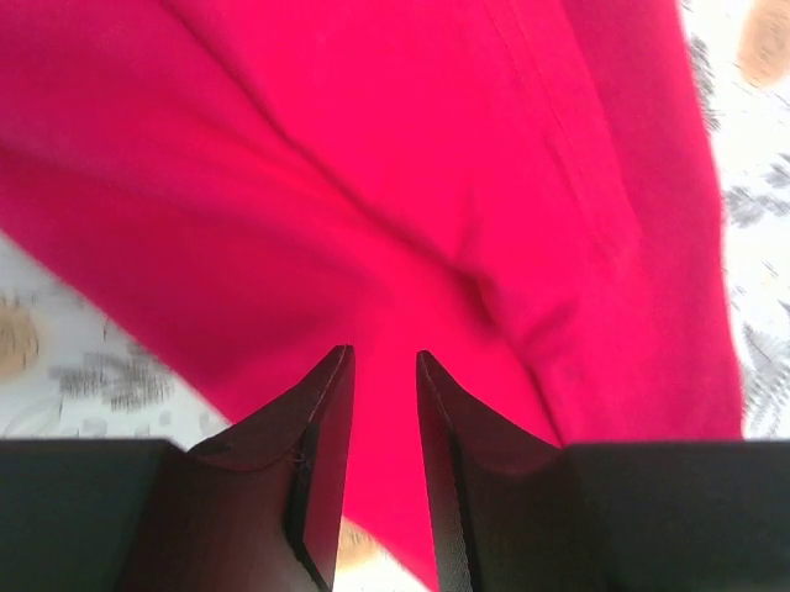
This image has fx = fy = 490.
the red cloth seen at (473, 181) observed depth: 17.0 centimeters
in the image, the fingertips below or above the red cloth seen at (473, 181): below
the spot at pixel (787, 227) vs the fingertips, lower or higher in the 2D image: higher
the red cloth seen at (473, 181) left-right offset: 3.2 centimeters to the right
